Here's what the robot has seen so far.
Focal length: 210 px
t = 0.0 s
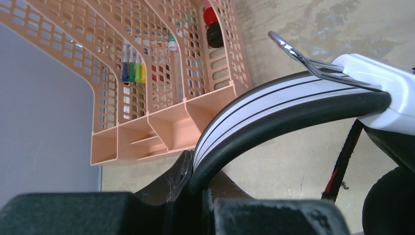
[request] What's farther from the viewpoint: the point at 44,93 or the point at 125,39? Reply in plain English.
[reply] Probably the point at 44,93.
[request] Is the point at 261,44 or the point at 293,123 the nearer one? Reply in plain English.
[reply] The point at 293,123 sits closer.
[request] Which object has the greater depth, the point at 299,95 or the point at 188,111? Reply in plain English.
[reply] The point at 188,111, I'd say.
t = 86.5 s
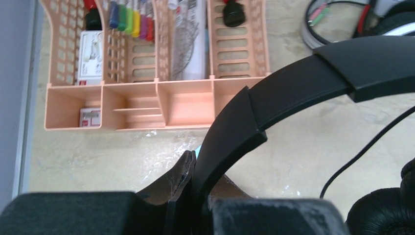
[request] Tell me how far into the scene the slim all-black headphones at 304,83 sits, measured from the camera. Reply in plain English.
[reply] Approximately 6.5 cm.
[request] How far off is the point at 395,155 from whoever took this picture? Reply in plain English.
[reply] Estimated at 36.2 cm.
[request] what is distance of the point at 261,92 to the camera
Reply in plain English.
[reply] Depth: 7.4 cm.
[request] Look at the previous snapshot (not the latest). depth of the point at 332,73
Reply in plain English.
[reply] That's 8.3 cm.
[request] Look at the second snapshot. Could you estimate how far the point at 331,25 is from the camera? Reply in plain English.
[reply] Somewhere near 39.7 cm.
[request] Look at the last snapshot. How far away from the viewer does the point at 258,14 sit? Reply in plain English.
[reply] Its depth is about 33.6 cm.
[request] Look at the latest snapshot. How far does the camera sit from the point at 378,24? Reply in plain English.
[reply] The depth is 30.9 cm.
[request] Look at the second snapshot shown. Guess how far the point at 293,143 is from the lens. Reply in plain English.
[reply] I'd say 37.1 cm.
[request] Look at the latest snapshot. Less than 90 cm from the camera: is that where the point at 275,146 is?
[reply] Yes.
